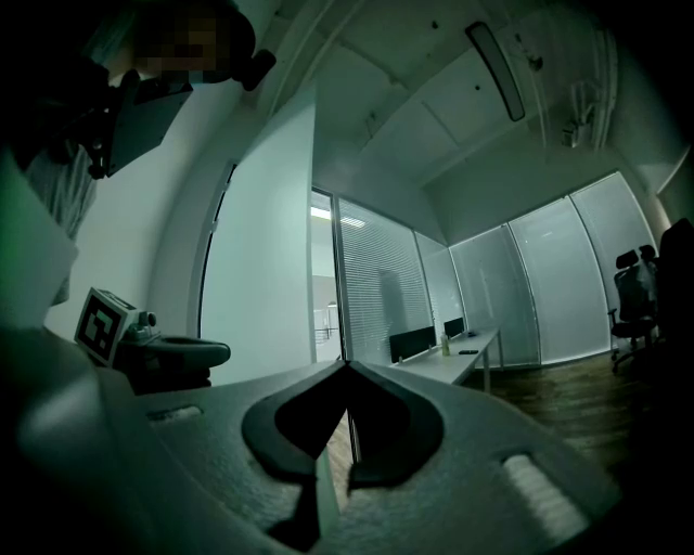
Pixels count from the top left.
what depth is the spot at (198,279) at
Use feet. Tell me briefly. 2.3 ft.
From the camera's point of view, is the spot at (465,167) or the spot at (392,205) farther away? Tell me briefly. The more distant is the spot at (465,167).
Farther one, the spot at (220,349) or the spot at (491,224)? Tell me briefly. The spot at (491,224) sits farther back.
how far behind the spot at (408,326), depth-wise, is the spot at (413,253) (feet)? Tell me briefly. 1.4 ft more distance.
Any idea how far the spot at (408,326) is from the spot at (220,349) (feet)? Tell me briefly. Around 5.3 ft, point to point.
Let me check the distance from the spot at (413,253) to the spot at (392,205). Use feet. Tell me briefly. Roughly 2.2 ft.
